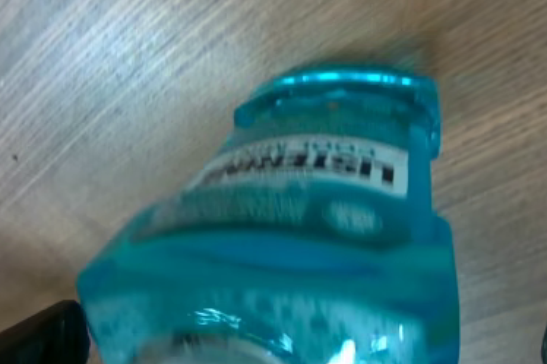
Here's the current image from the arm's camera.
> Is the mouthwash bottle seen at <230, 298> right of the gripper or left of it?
Left
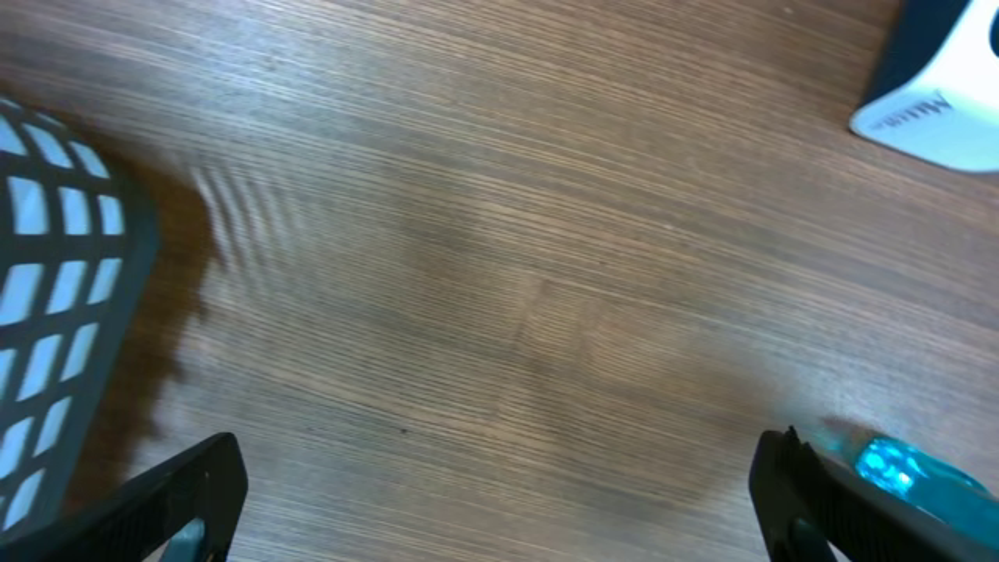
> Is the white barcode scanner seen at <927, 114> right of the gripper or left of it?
Right
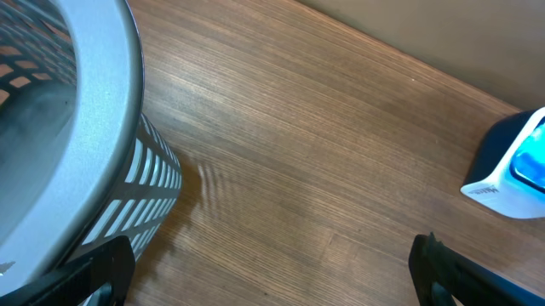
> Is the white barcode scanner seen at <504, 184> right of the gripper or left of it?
Right
